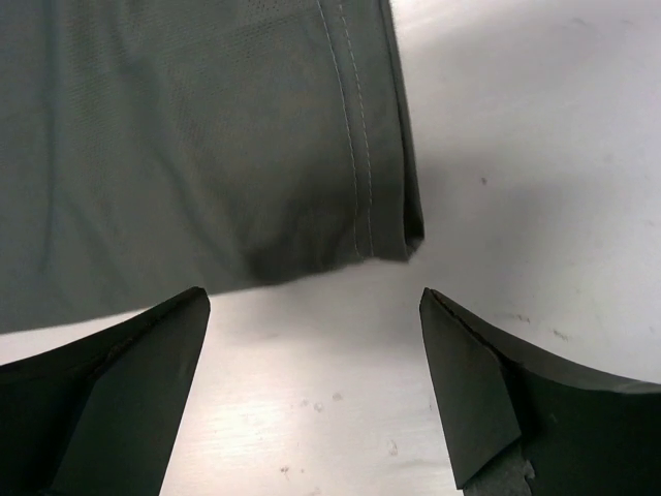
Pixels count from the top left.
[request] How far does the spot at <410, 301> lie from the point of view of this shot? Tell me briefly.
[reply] 7.3 in or so.
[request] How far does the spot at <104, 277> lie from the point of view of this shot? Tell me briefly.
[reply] 8.1 in or so.
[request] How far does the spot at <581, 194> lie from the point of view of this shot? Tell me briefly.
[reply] 5.9 in or so.
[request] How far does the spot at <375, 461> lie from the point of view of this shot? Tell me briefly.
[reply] 9.8 in or so.
